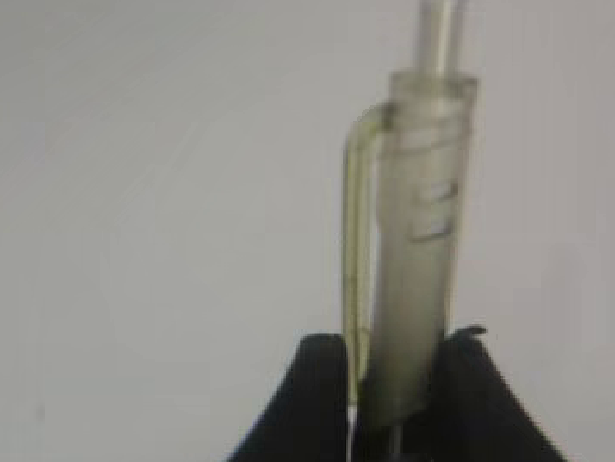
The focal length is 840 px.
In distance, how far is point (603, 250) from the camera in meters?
0.251

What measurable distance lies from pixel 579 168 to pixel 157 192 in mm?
129

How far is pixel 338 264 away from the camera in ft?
0.816

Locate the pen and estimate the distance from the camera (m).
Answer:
[419,240], 0.102 m

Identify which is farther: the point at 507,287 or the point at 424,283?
the point at 507,287

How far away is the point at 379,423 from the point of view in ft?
0.368

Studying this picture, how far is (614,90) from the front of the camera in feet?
0.866

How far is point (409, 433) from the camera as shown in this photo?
0.113m

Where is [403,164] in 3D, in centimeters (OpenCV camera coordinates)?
(1.1, -0.8, 9.8)

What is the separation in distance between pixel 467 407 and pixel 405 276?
0.018m

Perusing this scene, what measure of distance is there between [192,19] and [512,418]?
0.667 feet

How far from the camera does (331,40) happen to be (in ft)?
0.875

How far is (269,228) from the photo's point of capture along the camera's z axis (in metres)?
0.251

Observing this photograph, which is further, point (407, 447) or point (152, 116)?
point (152, 116)

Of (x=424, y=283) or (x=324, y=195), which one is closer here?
(x=424, y=283)

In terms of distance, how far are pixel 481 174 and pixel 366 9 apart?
0.066 meters

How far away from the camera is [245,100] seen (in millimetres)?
261

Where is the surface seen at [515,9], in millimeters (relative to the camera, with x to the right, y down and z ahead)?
(68, -73, 270)
